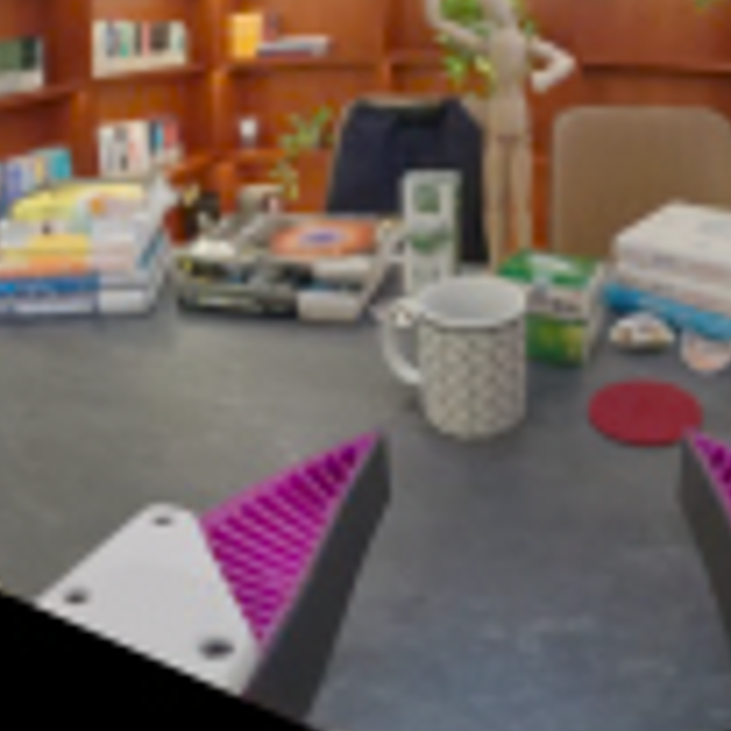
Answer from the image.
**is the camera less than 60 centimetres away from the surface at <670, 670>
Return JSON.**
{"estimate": true}

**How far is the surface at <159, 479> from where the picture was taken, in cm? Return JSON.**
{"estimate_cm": 42.6}

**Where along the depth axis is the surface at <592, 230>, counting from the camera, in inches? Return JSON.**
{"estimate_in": 43.1}

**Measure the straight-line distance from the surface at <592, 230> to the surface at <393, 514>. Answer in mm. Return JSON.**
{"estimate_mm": 888}

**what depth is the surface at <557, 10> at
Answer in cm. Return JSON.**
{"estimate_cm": 207.8}

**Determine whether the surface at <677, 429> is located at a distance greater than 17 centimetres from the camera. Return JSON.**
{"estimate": true}

